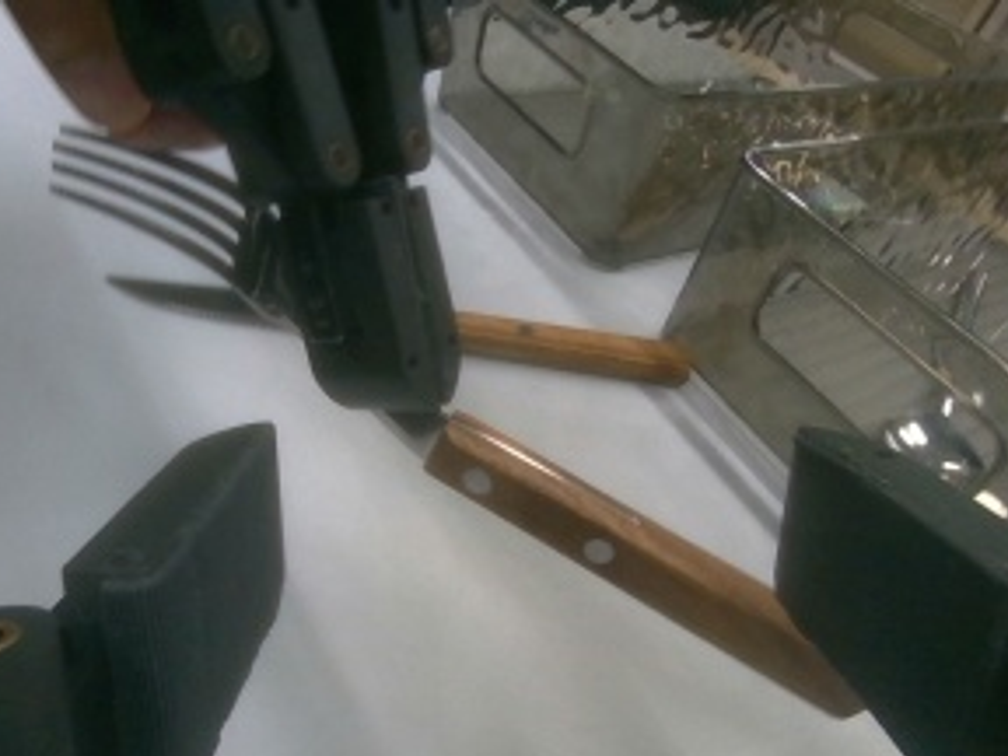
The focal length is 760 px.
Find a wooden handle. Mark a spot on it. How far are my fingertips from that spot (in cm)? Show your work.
Where the fingertips would meet: pixel (520, 479), depth ≈ 11.2 cm
Wooden handle: pixel (722, 603), depth ≈ 14.4 cm
Ahead = object depth - fingertip depth = 14.4 - 11.2 = 3.2 cm
Right of the fingertips ≈ 4.1 cm
Down from the fingertips ≈ 2.6 cm
Straight-line distance = sqrt(ahead^2 + right^2 + down^2) = sqrt(3.2^2 + 4.1^2 + 2.6^2) = 5.8 cm
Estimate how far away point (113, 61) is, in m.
0.11
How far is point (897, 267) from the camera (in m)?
0.36
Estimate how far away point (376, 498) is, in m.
0.22
